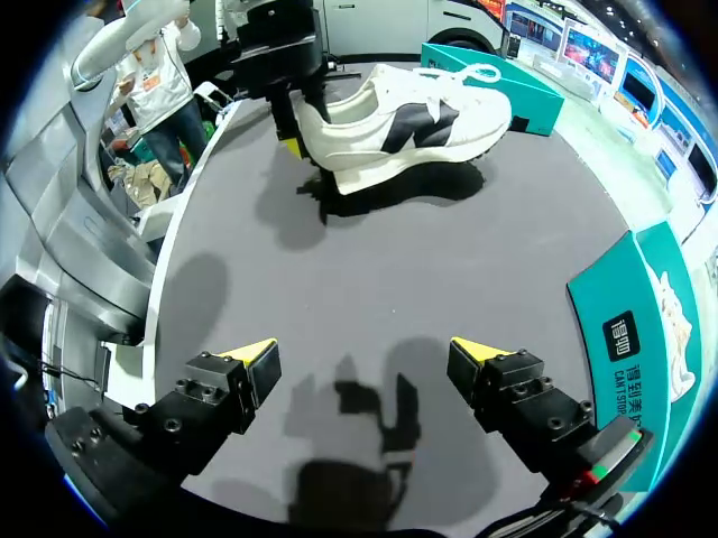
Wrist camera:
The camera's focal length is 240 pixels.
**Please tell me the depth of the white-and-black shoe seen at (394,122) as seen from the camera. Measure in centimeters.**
22.9 cm.

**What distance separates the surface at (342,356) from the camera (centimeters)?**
23.4 cm.

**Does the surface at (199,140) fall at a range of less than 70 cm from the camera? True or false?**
False.

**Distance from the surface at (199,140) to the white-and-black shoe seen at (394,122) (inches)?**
47.6 in.

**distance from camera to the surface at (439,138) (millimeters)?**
243 mm.

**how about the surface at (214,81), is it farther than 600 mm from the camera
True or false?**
True.

